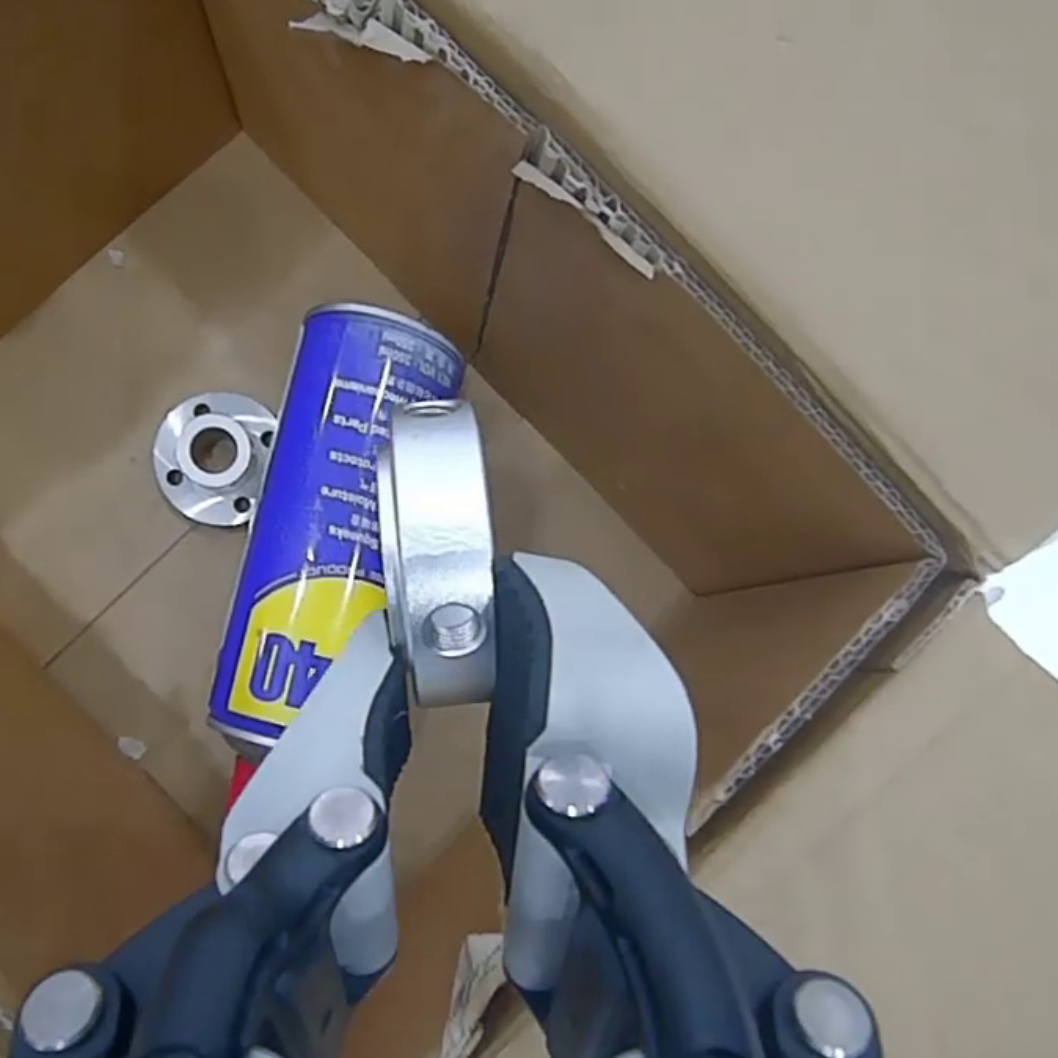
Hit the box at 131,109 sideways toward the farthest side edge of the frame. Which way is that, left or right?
Right

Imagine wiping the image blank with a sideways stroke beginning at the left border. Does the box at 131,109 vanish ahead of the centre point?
Yes

